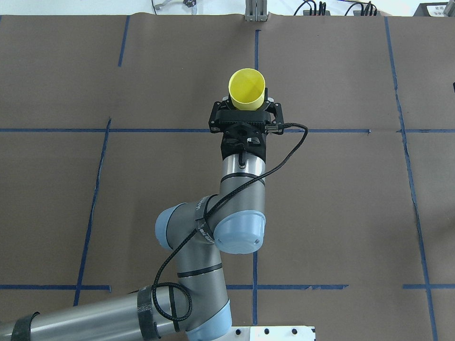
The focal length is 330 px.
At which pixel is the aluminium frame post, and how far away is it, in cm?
(256, 10), 99.2 cm
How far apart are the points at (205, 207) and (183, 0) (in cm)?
95.9
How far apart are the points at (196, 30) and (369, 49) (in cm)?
52.8
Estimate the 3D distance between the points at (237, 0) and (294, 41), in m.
0.354
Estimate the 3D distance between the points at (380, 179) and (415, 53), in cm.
42.4
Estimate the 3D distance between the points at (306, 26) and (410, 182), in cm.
56.3
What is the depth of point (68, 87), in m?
0.939
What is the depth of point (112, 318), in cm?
49.0
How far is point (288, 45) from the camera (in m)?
0.996
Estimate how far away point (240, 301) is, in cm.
74.5
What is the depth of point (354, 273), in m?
0.768
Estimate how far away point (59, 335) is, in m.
0.472
